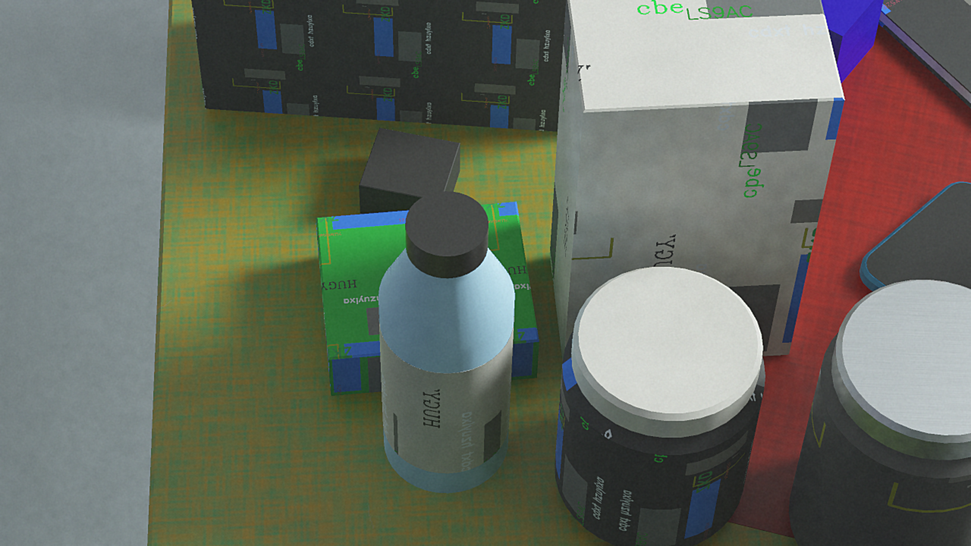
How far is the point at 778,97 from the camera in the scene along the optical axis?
31.39 inches

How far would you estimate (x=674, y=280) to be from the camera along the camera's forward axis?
82.8 centimetres

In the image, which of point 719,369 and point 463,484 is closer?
point 719,369

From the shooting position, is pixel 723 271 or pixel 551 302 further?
pixel 551 302

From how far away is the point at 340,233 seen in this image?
92.8cm

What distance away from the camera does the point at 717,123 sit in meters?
0.803

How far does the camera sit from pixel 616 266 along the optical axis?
867mm

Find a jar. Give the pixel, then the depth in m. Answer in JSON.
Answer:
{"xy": [658, 408], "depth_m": 0.792}

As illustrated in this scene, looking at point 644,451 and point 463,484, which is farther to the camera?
point 463,484

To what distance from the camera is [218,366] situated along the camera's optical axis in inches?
36.18

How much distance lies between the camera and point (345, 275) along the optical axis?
0.914 m

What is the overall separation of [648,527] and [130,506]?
0.856 m

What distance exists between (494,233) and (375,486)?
12.2cm

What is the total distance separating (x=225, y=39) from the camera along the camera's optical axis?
3.174ft

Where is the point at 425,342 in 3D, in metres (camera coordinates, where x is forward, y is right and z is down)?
(0.804, -0.022, 0.025)

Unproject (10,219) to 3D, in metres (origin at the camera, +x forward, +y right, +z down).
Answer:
(1.797, -0.390, -0.044)

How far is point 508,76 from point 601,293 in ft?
0.592

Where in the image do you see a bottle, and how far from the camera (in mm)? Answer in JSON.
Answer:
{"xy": [446, 348], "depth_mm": 804}

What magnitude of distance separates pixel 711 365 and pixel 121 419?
0.951m
